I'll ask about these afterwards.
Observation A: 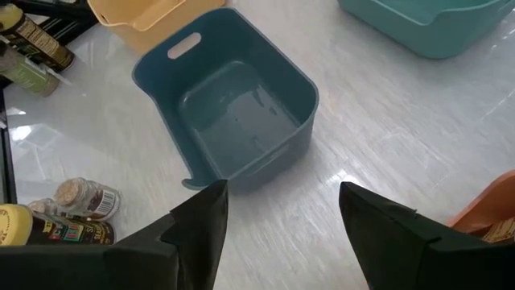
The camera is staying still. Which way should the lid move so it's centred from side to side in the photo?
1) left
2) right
2)
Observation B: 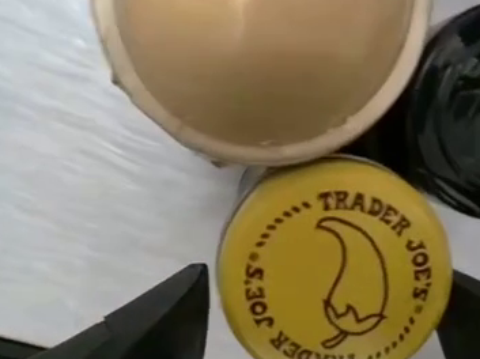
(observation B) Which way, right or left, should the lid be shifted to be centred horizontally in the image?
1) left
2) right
1)
